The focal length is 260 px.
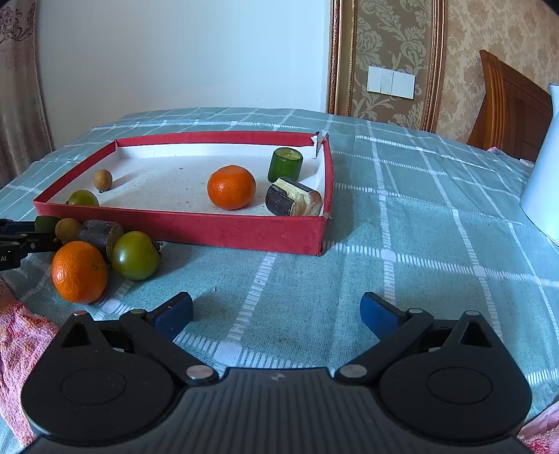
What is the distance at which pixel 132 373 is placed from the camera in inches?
1.95

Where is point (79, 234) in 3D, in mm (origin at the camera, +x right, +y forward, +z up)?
(-152, 160, -1)

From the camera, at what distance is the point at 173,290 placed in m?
0.16

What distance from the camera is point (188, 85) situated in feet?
2.58

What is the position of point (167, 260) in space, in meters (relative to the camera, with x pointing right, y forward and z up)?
(-0.083, 0.185, -0.021)

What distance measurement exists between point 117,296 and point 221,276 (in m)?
0.08

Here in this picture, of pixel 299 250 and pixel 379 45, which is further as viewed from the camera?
pixel 379 45

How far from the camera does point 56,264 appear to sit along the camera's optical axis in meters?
0.12

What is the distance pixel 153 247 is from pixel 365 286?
14.8 centimetres

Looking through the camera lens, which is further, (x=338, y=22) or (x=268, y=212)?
(x=338, y=22)

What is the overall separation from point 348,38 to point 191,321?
2.763 feet

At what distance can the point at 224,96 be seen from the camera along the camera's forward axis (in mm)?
815

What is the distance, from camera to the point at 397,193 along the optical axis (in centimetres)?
27.4

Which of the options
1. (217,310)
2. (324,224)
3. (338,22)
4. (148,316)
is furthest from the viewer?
(338,22)

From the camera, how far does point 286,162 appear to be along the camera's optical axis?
259mm

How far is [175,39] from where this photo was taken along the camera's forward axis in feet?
2.21

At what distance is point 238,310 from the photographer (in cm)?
15.2

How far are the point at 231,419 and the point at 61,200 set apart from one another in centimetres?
33.9

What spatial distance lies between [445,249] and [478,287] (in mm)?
48

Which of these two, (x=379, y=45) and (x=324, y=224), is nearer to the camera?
(x=324, y=224)

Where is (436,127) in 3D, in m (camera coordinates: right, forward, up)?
(0.628, 0.828, 0.414)

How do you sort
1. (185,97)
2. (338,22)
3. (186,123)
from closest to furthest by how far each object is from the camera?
(186,123) → (338,22) → (185,97)

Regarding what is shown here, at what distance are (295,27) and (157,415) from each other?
0.96 meters
